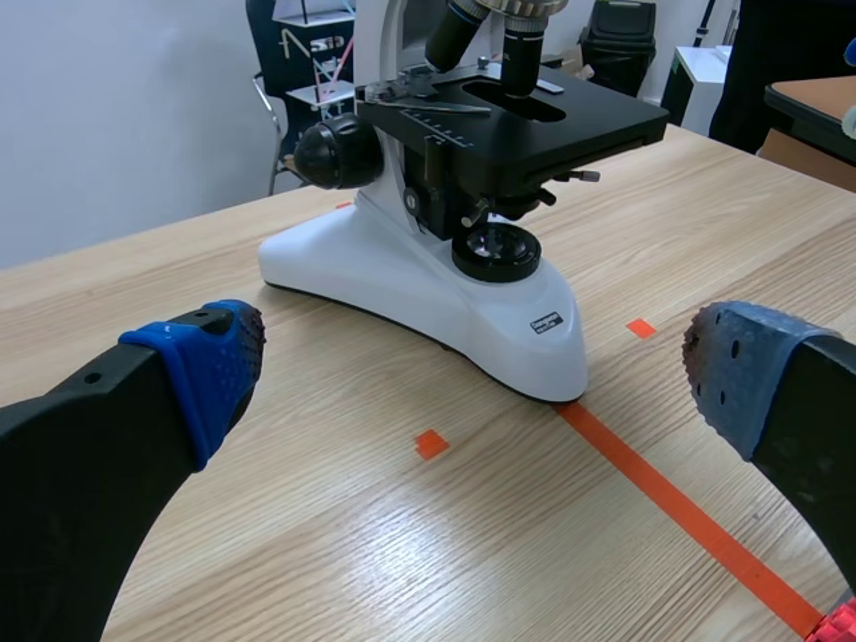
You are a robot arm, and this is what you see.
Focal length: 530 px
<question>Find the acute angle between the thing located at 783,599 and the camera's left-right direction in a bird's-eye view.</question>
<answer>56 deg.</answer>
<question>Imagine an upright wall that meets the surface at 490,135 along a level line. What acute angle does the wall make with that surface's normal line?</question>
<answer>2 deg.</answer>
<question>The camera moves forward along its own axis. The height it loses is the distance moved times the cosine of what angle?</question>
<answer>49 deg.</answer>
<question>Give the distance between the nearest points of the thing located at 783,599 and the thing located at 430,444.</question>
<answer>8.3 centimetres.</answer>
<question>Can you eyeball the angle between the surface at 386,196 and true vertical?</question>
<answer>1 deg.</answer>
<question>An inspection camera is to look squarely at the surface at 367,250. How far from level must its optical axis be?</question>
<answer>63 deg.</answer>
